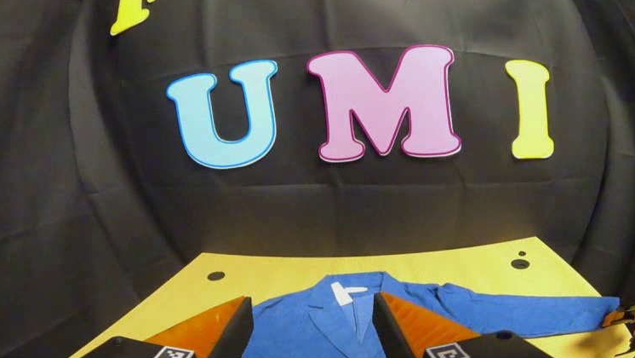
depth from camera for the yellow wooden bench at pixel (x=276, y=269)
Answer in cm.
73.7 cm

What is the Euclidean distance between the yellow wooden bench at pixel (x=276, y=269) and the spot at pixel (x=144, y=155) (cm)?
61.5 cm

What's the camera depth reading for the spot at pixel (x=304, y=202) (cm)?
74.8 cm

